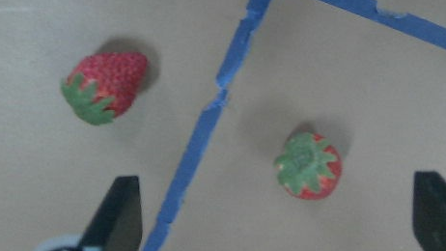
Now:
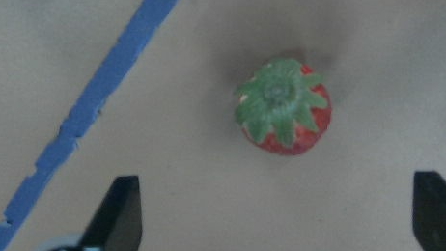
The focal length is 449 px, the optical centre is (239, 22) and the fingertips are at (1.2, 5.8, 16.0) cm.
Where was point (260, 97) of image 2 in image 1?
[292, 164]
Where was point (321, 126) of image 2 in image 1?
[337, 174]
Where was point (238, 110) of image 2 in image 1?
[279, 176]
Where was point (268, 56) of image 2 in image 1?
[290, 133]
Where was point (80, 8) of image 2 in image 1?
[158, 132]
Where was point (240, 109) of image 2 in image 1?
[281, 175]
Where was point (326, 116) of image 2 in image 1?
[338, 166]
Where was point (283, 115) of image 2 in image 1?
[310, 172]
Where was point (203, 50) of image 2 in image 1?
[245, 140]
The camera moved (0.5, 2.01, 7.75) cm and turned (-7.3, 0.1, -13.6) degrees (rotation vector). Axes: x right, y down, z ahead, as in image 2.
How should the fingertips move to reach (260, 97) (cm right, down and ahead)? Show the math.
In image 1: (292, 164)
Lens distortion: small
Without the rotation = (292, 164) rotated by (7.3, -0.1, 13.6) degrees = (262, 112)
Disparity in y = 112 − 97 = 15 px
Pixels from centre = 112 − 22 = 90 px
Depth = (focal length × move down − pixels from centre × move ahead) ÷ disparity = (449 × 2.01 − 90 × 7.75) ÷ 15 = (902.49 − 697.5) ÷ 15 = 204.99 ÷ 15 = 13.7 cm
Right of the camera = (x − centre x) × depth ÷ focal length = (260 − 239) × 13.7 ÷ 449 = 0.6 cm
Down from the camera = (y − centre y) × depth ÷ focal length = (97 − 22) × 13.7 ÷ 449 = 2.3 cm
From the fingertips = (right, down, depth) − fingertips = (0.6, 2.3, 13.7) − (1.2, 5.8, 16.0) = (-0.6, -3.5, -2.3) cm
Between the fingers? no
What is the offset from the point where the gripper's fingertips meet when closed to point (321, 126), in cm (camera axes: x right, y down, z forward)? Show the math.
In image 1: (337, 174)
Lens distortion: small
Without the rotation = (337, 174) rotated by (7.3, -0.1, 13.6) degrees = (302, 131)
Disparity in x = 302 − 321 = -19 px
Pixels from centre = 302 − 239 = 63 px
Depth = (focal length × move right − pixels from centre × move ahead) ÷ disparity = (449 × 0.5 − 63 × 7.75) ÷ (-19) = (224.5 − 488.25) ÷ (-19) = -263.75 ÷ (-19) = 13.9 cm
Right of the camera = (x − centre x) × depth ÷ focal length = (321 − 239) × 13.9 ÷ 449 = 2.5 cm
Down from the camera = (y − centre y) × depth ÷ focal length = (126 − 22) × 13.9 ÷ 449 = 3.2 cm
From the fingertips = (right, down, depth) − fingertips = (2.5, 3.2, 13.9) − (1.2, 5.8, 16.0) = (1.3, -2.6, -2.1) cm
Between the fingers? no
